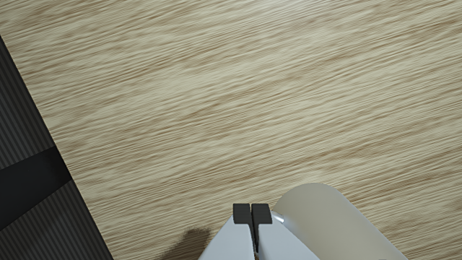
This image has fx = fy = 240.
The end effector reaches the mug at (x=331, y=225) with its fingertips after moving 5.7 centimetres to the right, 2.6 centimetres down and 2.2 centimetres forward.
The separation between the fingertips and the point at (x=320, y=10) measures 15.9 centimetres.
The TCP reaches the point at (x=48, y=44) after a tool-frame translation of 15.2 centimetres to the left, 9.5 centimetres up and 7.2 centimetres forward.
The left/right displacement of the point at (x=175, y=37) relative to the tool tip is 5.5 centimetres to the left.
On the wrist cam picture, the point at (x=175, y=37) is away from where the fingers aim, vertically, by 10.0 centimetres up.
